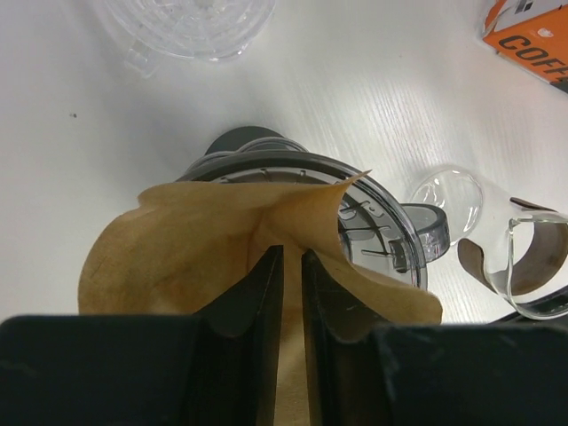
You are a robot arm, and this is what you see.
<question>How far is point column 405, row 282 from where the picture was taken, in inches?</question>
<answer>around 5.0 in</answer>
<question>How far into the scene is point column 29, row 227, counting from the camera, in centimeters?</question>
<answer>around 29.7 cm</answer>
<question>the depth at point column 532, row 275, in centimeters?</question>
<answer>around 26.5 cm</answer>
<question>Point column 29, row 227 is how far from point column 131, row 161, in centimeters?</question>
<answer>around 10.8 cm</answer>
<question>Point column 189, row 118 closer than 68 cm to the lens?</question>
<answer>yes</answer>
